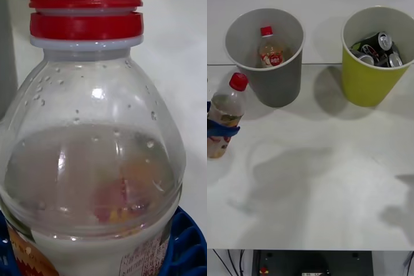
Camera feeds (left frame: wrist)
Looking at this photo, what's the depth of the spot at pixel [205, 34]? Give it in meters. 0.467m
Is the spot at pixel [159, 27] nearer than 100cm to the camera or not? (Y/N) Y
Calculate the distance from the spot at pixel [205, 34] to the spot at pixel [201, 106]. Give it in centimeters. 15.8cm
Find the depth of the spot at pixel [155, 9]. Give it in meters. 0.460m
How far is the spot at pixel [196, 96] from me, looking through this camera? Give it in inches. 16.7in
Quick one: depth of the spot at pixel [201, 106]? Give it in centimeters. 42.1cm
